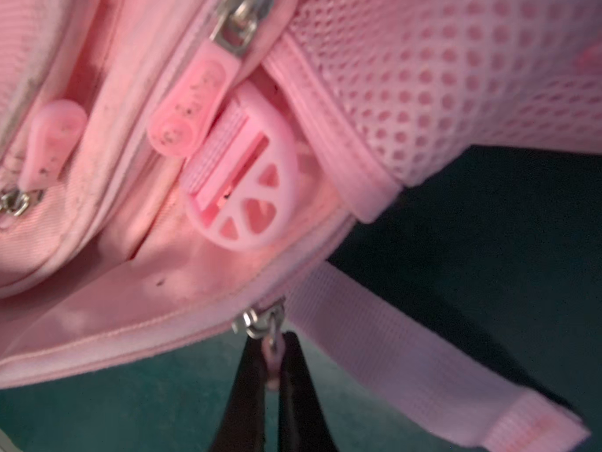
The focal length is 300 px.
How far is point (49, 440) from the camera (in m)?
0.205
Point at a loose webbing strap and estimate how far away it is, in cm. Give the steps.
Position in the image: (432, 368)
Edge pixels: (407, 417), (451, 344)
Size in pixels = sqrt((451 - 407)^2 + (417 - 344)^2) = 85 px
Actual size: about 2.9 cm
Distance = focal length * actual size / size in pixels = 300 * 2.9 / 85 = 10.2 cm
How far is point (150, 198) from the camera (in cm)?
8.4
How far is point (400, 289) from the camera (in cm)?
10.8
